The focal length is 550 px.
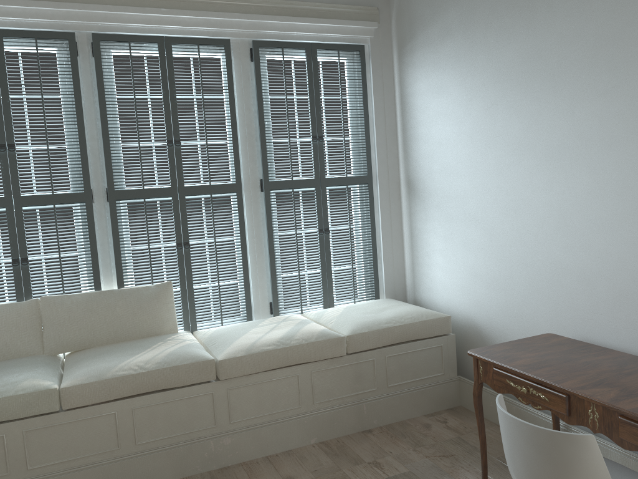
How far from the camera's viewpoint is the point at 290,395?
126 inches

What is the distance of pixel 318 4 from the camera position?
3.92m

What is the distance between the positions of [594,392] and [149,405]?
6.90 feet

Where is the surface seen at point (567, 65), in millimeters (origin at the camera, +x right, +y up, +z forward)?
(1233, 865, 2743)

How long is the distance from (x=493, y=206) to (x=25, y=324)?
2.85 m

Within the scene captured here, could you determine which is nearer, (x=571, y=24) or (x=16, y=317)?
(x=571, y=24)

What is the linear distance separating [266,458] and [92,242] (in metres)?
1.68

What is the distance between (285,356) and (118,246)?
1297 millimetres

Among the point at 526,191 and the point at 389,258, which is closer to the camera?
the point at 526,191

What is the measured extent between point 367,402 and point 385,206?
155 cm

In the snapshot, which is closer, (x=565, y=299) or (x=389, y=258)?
(x=565, y=299)

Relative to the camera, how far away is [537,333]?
310cm

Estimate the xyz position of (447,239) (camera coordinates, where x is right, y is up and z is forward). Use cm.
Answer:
(88, 0, 379)

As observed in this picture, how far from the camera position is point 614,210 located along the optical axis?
8.46ft

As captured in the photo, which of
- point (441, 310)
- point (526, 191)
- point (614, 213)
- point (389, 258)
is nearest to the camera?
point (614, 213)

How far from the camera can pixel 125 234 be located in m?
3.52

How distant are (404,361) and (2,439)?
7.33 ft

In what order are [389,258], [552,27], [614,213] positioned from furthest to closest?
[389,258], [552,27], [614,213]

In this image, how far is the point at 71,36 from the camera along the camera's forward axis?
3331mm

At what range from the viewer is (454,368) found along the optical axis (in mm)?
3656

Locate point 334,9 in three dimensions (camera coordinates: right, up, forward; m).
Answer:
(0.11, 1.66, 4.00)

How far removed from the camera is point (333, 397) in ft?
10.9

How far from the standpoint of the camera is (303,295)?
13.2 ft
